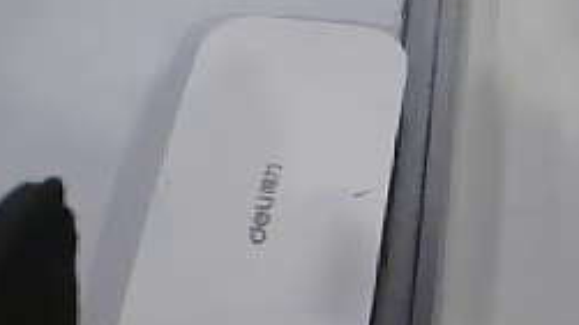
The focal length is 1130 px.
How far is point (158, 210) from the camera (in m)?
0.295
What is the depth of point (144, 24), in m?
0.371
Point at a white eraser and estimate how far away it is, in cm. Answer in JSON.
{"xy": [257, 254], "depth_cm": 28.6}
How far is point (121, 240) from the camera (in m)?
0.327
